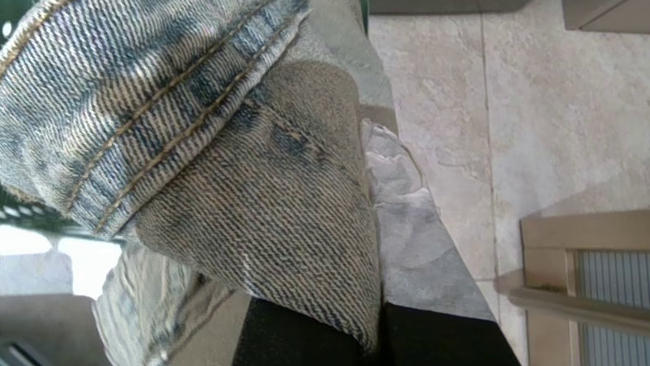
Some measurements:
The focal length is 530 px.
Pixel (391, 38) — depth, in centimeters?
80.0

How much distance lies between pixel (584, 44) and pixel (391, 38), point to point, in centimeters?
31.0

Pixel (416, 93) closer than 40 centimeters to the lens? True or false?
False

